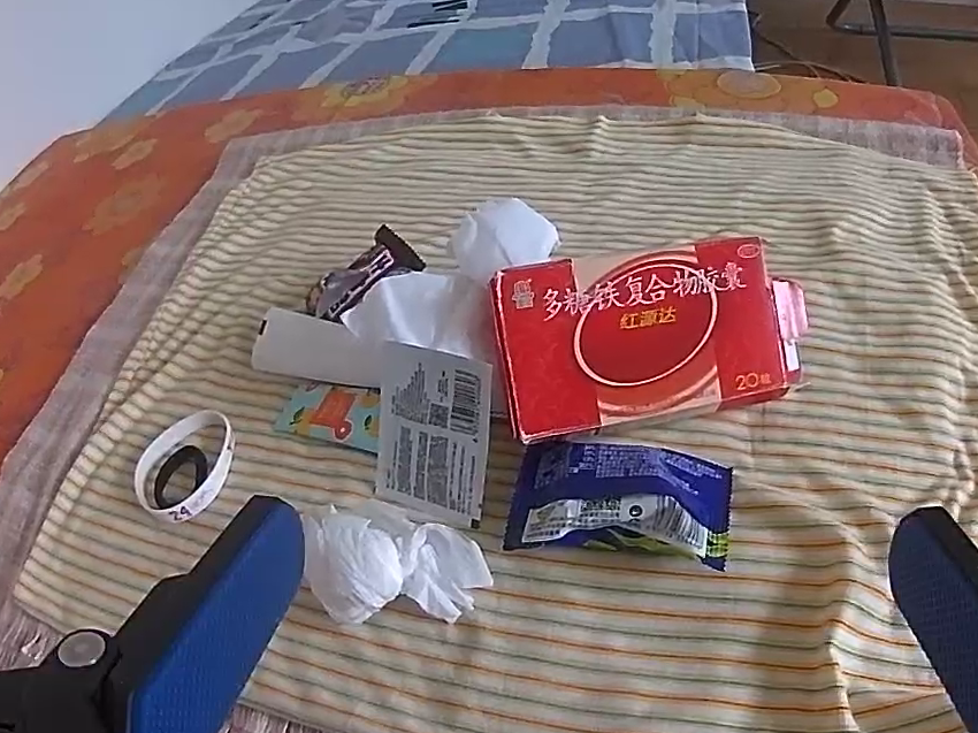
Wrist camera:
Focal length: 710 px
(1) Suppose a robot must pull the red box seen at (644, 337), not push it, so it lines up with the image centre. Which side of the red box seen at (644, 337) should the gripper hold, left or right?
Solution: left
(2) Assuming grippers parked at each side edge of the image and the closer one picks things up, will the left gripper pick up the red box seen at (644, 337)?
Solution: no
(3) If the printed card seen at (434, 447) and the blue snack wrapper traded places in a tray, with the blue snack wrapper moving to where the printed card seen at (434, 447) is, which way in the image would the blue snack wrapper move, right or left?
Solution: left
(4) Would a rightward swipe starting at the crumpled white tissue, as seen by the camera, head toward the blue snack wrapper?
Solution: yes
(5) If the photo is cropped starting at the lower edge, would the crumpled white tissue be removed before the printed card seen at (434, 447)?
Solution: yes
